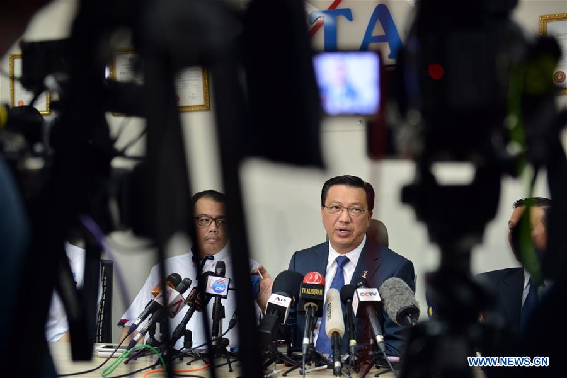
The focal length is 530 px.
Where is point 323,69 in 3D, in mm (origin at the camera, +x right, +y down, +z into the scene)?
(29, -88, 390)

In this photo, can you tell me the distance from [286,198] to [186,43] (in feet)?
6.94

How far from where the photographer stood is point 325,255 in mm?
2207

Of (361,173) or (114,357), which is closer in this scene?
(114,357)

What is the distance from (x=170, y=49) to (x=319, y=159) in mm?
129

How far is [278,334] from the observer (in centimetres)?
166

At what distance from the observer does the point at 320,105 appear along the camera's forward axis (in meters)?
0.39

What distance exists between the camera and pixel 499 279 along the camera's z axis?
187 cm

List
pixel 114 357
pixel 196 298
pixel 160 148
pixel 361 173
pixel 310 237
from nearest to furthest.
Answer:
1. pixel 160 148
2. pixel 196 298
3. pixel 114 357
4. pixel 361 173
5. pixel 310 237

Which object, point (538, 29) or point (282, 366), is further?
point (282, 366)

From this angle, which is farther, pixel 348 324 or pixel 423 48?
pixel 348 324

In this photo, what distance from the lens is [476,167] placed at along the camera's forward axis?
419mm

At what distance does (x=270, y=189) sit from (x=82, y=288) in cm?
30

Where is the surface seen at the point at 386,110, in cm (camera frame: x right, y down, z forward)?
(8, -6, 42)

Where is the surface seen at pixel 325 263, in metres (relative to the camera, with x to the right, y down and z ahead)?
(0.17, 0.31, 2.17)

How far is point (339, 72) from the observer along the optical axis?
395 millimetres

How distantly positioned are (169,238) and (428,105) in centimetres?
22

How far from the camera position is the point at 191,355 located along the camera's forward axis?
2.02 feet

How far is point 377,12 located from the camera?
2.33ft

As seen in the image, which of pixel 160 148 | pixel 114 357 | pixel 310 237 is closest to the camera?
pixel 160 148

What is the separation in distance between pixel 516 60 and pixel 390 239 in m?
2.26

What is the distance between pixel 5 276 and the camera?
15.1 inches

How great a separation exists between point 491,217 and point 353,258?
180cm
